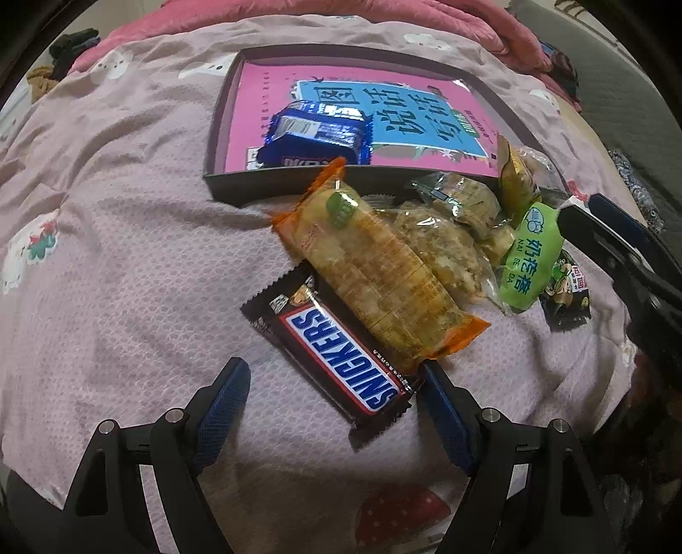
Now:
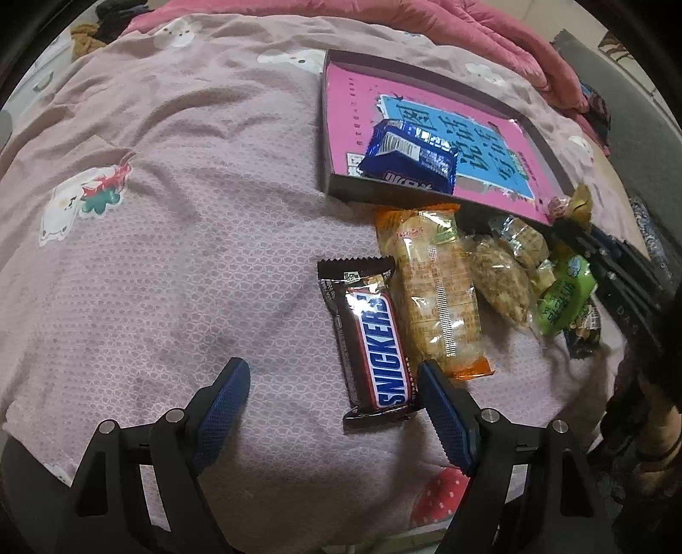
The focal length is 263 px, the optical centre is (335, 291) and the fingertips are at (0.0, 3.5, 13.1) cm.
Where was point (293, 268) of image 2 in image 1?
[178, 282]
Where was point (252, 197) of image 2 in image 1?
[145, 217]
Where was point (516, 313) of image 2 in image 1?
[465, 281]
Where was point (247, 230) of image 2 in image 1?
[142, 250]
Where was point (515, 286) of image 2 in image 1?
[455, 247]
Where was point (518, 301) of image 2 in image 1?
[464, 265]
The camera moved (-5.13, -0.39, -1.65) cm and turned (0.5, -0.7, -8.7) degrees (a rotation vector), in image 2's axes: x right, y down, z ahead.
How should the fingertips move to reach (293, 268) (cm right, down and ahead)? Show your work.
Match in image 1: (178, 282)
Lens distortion: too large to triangulate
Depth by eye ≈ 12.8 cm
Right of the camera = (x - centre x) * depth / focal length = (293 - 335) * 12.8 / 263 = -2.0 cm
Down from the camera = (y - centre y) * depth / focal length = (268 - 291) * 12.8 / 263 = -1.1 cm
From the fingertips = (right, down, depth) - fingertips = (-2.0, -1.1, 12.8) - (0.0, 3.5, 13.1) = (-2.0, -4.6, -0.3) cm
Between the fingers? no
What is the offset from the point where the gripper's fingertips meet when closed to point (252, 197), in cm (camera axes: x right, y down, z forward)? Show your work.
Match in image 1: (145, 217)
Lens distortion: too large to triangulate
Depth by eye ≈ 13.2 cm
Right of the camera ≈ -4.5 cm
Down from the camera ≈ -5.1 cm
From the fingertips = (right, down, depth) - fingertips = (-4.5, -5.1, 13.2) - (0.0, 3.5, 13.1) = (-4.5, -8.6, 0.1) cm
Between the fingers? no
